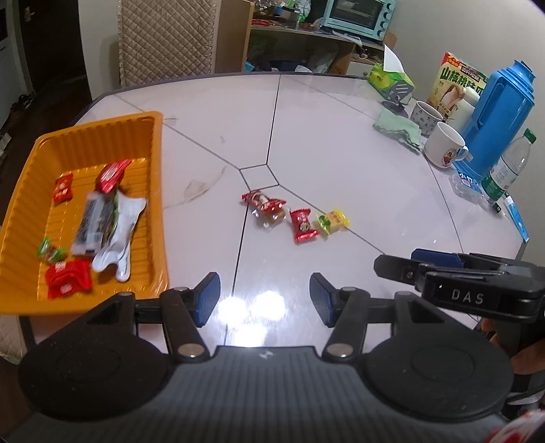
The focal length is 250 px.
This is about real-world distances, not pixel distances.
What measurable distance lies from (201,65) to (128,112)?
2.509 ft

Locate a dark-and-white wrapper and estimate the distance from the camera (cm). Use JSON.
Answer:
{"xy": [102, 228], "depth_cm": 24.4}

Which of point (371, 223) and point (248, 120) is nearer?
point (371, 223)

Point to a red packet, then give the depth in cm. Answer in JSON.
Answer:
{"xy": [302, 225], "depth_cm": 30.4}

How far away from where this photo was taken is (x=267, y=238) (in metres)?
0.307

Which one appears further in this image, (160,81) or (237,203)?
(160,81)

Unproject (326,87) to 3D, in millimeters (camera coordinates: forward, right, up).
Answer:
(620, 166, 352)

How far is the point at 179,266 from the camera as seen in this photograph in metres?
0.265

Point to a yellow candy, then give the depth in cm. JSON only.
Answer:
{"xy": [334, 222], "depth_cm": 32.0}

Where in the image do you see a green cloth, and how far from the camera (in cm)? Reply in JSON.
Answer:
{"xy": [397, 128], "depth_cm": 50.6}

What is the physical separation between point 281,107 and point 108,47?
111.4 centimetres

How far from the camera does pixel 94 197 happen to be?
0.267m

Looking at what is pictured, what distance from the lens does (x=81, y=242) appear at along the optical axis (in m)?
0.231

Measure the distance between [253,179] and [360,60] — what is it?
1232mm

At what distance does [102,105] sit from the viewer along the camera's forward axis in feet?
1.419

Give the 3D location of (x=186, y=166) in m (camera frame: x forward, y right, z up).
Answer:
(0.356, -0.116, 0.072)

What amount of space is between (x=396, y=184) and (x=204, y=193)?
13.03 inches

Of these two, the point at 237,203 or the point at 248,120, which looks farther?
the point at 248,120

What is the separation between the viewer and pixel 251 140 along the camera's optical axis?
0.415 metres

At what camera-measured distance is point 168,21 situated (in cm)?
78.5

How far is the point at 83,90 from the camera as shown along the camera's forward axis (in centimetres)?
174.9

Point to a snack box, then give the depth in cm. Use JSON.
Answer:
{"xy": [456, 82], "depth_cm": 51.4}

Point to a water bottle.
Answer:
[511,167]
